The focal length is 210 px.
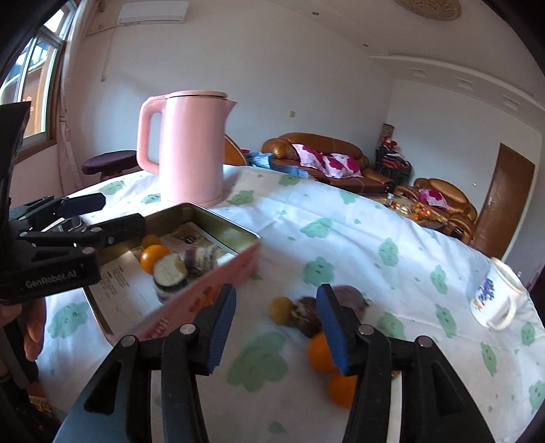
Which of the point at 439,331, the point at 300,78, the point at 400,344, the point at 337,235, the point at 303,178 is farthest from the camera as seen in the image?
the point at 300,78

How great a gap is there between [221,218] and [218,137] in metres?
0.180

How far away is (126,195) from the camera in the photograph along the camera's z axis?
14.99 inches

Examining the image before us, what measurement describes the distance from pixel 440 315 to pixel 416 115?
4.640 m

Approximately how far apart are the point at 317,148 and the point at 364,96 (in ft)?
5.891

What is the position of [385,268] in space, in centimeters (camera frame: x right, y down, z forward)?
(18.4, 5.6, 31.0)

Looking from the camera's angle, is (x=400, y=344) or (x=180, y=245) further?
(x=180, y=245)

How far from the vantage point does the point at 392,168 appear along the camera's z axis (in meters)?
3.327

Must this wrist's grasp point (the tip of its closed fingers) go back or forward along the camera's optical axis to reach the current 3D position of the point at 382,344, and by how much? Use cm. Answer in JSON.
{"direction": "back", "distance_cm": 6.5}

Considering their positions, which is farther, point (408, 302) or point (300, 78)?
point (300, 78)

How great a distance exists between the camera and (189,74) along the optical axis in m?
1.679

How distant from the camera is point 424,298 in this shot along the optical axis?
254 mm

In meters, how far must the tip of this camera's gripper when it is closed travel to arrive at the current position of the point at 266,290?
0.112

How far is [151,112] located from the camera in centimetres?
30.5

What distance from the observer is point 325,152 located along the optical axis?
2.800m

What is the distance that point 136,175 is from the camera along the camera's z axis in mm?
432

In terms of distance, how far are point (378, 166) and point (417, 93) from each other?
201.9cm

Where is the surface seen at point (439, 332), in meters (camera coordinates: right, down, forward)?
(0.222, 0.133, 0.194)

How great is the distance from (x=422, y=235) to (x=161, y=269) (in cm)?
44.4

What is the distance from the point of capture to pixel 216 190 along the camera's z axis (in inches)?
15.90

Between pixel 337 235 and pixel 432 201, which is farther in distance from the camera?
pixel 432 201

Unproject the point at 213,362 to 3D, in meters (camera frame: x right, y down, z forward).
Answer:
(-0.023, 0.048, 0.066)

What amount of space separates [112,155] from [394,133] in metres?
4.878

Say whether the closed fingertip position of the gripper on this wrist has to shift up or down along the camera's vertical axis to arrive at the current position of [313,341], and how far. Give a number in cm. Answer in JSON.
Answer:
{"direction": "down", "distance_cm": 5.3}

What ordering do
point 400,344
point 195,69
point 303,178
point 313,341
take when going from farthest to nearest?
point 195,69, point 303,178, point 313,341, point 400,344

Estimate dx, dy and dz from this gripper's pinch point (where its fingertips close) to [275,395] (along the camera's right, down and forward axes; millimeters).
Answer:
(-1, 93, 2)

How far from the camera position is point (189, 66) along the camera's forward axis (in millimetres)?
1625
